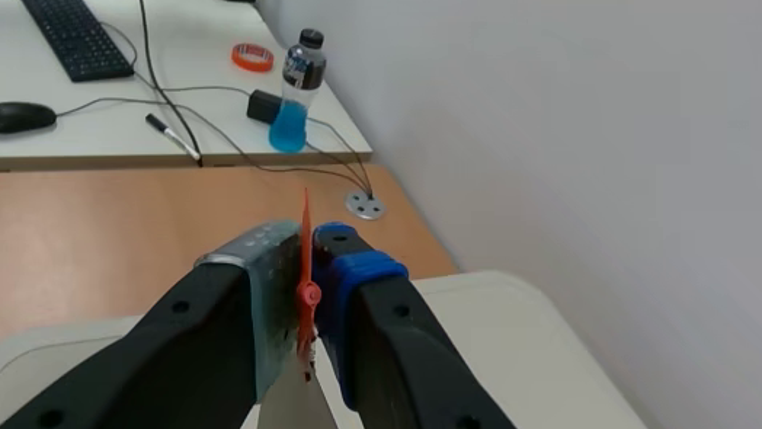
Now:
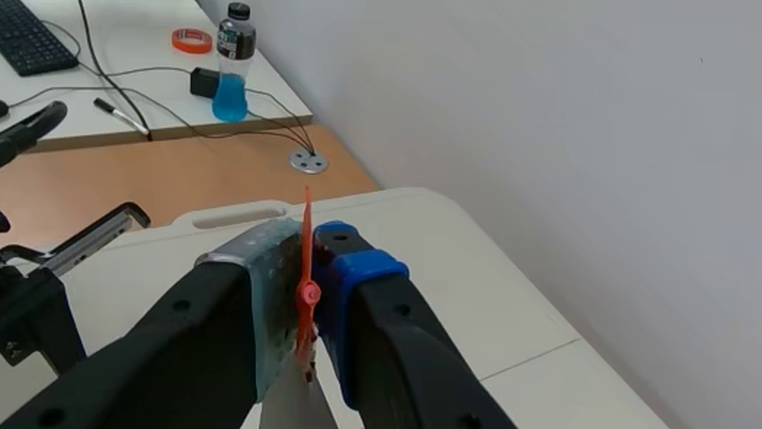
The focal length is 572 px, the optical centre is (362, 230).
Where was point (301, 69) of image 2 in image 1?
[366, 101]
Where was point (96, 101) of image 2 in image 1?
[148, 116]
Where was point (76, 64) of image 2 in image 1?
[131, 74]
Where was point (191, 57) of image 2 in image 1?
[250, 76]
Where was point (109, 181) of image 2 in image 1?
[154, 209]
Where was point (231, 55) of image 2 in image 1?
[298, 85]
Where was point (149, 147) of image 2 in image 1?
[198, 174]
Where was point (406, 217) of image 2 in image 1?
[490, 311]
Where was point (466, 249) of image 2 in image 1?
[557, 358]
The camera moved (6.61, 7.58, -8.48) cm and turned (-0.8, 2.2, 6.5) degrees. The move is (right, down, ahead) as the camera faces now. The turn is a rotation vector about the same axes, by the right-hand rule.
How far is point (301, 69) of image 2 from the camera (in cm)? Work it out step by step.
Same point in image 1: (366, 101)
Lens distortion: small
With the camera's turn undone = (366, 101) rotated by (0.8, -2.2, -6.5) degrees = (329, 94)
Disparity in x = 329 - 301 = 28 px
Pixels from centre = 329 - 362 = -33 px
Depth = (focal length * move right - pixels from centre * move ahead) / disparity = (572 * 6.61 - (-33) * (-8.48)) / 28 = (3780.92 - 279.84) / 28 = 3501.08 / 28 = 125.0 cm
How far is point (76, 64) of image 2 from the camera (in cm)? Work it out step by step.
Same point in image 1: (131, 74)
Lens distortion: small
With the camera's turn undone = (131, 74) rotated by (0.8, -2.2, -6.5) degrees = (87, 92)
Disparity in y = 92 - 64 = 28 px
Pixels from centre = 92 - 230 = -138 px
Depth = (focal length * move down - pixels from centre * move ahead) / disparity = (572 * 7.58 - (-138) * (-8.48)) / 28 = (4335.76 - 1170.24) / 28 = 3165.52 / 28 = 113.1 cm
